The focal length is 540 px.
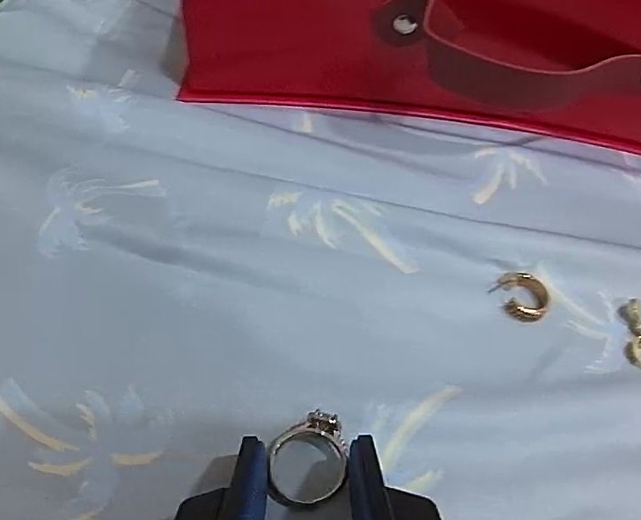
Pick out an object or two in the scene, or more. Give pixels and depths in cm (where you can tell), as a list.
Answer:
- gold hoop earring (522, 296)
- stone (311, 457): 12.5 cm
- open red box (447, 48): 19.2 cm

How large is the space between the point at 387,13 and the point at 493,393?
159 millimetres

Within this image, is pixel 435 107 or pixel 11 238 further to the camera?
pixel 435 107

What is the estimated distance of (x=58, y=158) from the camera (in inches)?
7.94

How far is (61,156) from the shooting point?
0.203m

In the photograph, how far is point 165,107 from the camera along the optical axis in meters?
0.232

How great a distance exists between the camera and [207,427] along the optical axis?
13.1cm

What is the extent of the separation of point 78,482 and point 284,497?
0.052m

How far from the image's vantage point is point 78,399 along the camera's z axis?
132 millimetres

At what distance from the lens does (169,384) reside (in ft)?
0.455

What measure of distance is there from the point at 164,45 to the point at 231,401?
0.721 ft

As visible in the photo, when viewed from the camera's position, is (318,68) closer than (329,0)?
No

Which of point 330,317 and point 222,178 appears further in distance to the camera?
point 222,178

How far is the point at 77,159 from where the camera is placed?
20.1cm

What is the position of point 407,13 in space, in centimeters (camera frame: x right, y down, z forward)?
(3.7, -10.5, 21.1)

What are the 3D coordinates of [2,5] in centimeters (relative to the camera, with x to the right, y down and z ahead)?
(-23.0, -19.4, 31.8)

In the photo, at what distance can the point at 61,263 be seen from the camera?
0.164 m

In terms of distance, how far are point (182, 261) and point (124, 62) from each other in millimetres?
154
